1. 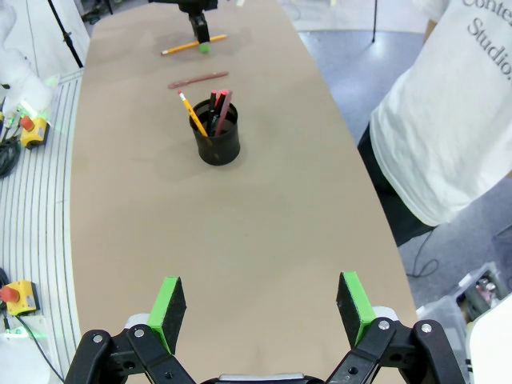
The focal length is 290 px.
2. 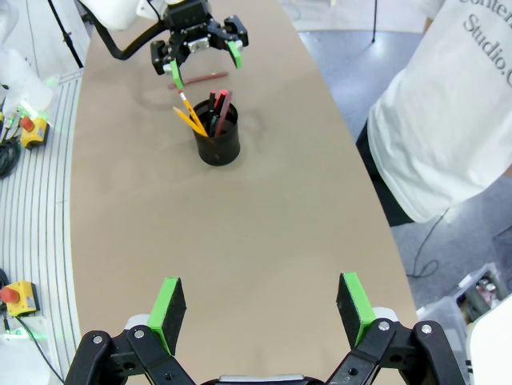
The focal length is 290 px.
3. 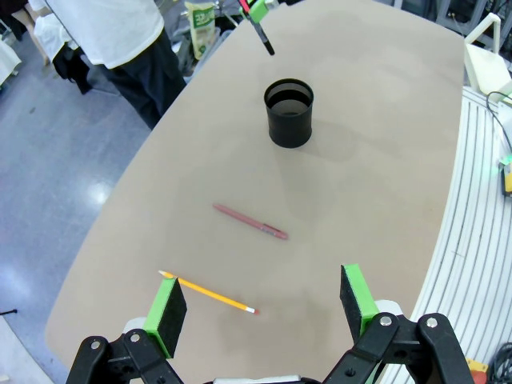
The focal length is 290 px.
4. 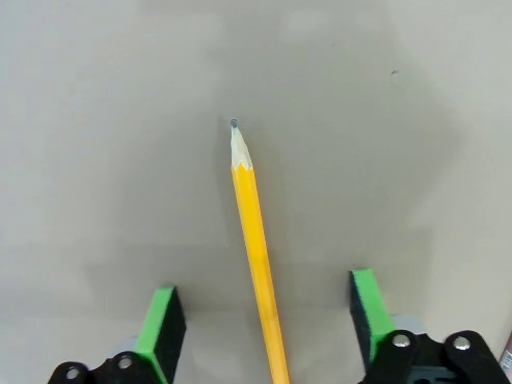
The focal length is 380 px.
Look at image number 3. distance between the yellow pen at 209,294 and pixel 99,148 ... 178.4 cm
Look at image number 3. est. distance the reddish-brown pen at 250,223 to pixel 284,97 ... 23.4 cm
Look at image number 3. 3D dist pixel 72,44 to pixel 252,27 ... 179.9 cm
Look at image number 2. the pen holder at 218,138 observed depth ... 47.1 cm
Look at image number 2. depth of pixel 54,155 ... 70.9 cm
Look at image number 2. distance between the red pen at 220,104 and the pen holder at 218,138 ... 6.2 cm
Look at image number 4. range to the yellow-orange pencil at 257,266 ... 14.2 cm
